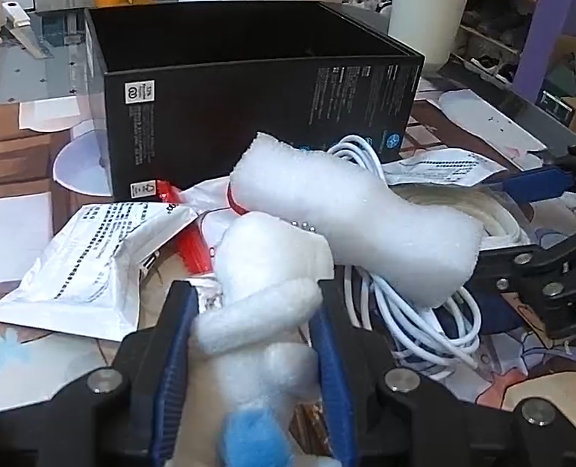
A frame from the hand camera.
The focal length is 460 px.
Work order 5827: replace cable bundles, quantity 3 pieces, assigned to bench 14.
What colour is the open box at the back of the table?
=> Black
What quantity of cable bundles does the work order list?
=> 3 pieces
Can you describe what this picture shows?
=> A robot gripper holds a soft white object above a cluttered table with an open box, bundled white cable, a white packet and another fluffy white piece.
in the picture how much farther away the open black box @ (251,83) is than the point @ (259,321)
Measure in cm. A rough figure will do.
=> 9
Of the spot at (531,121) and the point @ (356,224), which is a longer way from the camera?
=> spot at (531,121)
